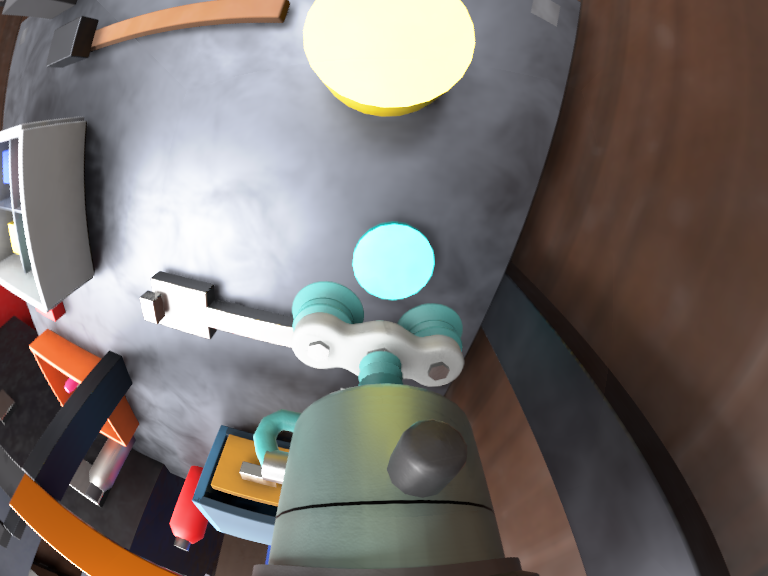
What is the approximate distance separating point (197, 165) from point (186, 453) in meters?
0.516

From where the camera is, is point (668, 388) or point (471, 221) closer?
point (668, 388)

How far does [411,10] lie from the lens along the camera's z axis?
0.113 metres

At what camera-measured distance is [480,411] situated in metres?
0.337

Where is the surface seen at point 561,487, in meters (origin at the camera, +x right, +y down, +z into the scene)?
(0.101, 0.114, 0.117)

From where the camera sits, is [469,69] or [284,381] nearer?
[469,69]

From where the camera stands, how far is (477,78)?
172mm

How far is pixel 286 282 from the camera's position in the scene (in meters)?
0.247

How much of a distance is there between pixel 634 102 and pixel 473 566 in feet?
1.017

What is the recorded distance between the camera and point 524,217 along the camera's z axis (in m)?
0.224

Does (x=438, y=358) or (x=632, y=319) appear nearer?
(x=438, y=358)

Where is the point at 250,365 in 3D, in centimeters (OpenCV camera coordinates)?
(-14.7, 8.5, 29.1)

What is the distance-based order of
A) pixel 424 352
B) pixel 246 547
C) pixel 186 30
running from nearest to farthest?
pixel 424 352 < pixel 186 30 < pixel 246 547

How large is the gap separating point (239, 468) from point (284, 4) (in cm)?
47.7

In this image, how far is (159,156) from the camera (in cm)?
18.6

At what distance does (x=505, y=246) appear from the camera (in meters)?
0.236

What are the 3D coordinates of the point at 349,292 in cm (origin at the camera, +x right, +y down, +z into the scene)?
(-1.5, 0.2, 12.4)

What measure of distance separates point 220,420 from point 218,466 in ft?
0.246

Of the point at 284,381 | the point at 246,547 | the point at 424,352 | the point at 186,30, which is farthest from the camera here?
the point at 246,547

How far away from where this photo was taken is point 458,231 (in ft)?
0.753

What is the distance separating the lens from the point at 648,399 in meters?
0.124

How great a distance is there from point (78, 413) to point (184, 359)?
0.578 feet

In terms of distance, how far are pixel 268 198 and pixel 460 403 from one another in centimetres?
36.6
